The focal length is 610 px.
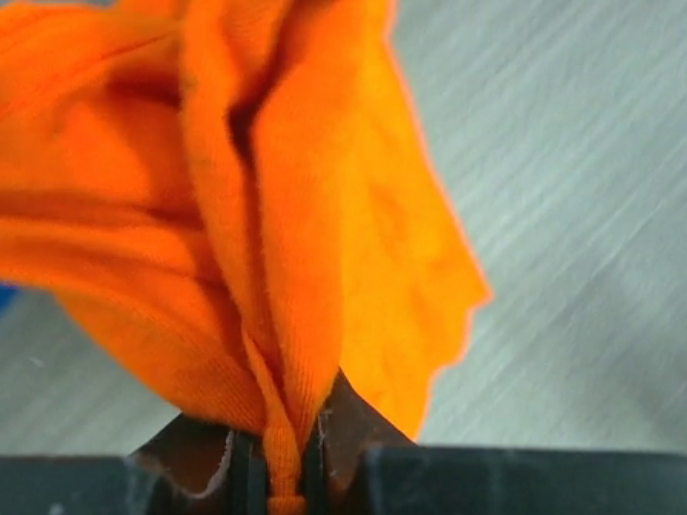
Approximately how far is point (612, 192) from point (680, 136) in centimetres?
4.7

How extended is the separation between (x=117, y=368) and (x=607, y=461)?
0.25 m

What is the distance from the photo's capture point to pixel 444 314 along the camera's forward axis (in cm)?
23.7

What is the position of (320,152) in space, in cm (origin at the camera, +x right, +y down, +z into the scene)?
(-0.5, -2.1, 12.2)

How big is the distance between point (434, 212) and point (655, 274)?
0.491 ft

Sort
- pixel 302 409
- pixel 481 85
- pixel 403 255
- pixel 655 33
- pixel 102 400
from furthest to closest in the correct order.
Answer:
1. pixel 655 33
2. pixel 481 85
3. pixel 102 400
4. pixel 403 255
5. pixel 302 409

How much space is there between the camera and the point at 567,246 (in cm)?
30.5

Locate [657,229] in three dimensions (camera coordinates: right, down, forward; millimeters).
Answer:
(158, -14, 318)

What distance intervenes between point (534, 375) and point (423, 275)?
11.5 centimetres

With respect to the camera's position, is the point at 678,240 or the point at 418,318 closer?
the point at 418,318

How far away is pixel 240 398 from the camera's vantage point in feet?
0.32

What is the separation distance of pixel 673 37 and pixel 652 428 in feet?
0.65

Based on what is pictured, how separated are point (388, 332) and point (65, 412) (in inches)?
5.76

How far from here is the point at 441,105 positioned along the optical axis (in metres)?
0.28

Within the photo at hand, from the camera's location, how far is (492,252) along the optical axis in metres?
0.29

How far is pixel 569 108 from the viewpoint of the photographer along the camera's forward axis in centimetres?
29.8

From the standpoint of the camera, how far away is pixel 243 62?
12.9 cm

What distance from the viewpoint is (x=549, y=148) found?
0.975ft

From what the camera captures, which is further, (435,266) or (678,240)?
(678,240)

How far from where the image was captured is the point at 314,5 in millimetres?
141

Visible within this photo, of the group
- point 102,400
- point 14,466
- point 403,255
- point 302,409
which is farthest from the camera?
point 102,400

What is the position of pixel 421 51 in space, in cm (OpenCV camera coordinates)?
(3.5, -9.2, 27.6)

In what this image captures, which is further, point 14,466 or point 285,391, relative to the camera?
point 285,391
